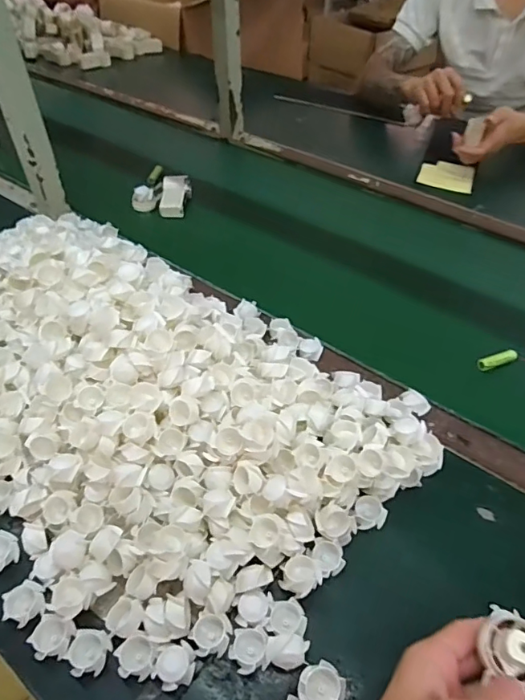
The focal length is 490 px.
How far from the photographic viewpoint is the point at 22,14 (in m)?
1.57

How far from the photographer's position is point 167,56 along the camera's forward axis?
1697 mm

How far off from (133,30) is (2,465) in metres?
1.71

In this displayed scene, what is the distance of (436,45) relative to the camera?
1192 mm

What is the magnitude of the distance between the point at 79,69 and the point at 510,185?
130.5cm

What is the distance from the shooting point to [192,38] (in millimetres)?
1672

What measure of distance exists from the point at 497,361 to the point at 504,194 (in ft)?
1.50

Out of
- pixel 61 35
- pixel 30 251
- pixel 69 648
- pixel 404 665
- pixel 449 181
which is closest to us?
pixel 404 665

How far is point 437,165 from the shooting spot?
99.6 centimetres

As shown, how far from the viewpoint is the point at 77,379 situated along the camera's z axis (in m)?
0.51

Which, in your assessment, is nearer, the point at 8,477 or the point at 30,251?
the point at 8,477

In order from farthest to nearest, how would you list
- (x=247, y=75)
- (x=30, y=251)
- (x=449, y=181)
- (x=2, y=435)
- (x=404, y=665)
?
(x=247, y=75) → (x=449, y=181) → (x=30, y=251) → (x=2, y=435) → (x=404, y=665)

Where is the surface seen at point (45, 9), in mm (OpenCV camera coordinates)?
(-674, -1059, 1597)

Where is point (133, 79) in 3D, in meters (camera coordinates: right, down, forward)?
(-0.418, -0.882, 1.653)

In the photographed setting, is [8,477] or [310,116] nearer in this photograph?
[8,477]

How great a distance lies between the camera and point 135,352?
47.8cm

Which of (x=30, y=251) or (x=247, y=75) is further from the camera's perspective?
(x=247, y=75)

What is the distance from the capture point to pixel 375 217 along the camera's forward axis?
963 mm

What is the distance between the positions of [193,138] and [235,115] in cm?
14.1

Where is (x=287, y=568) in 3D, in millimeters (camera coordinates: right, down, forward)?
(21, 183, 402)

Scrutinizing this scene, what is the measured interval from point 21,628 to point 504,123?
3.404 ft

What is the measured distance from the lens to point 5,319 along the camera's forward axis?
23.99 inches

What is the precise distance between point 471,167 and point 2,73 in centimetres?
82.2
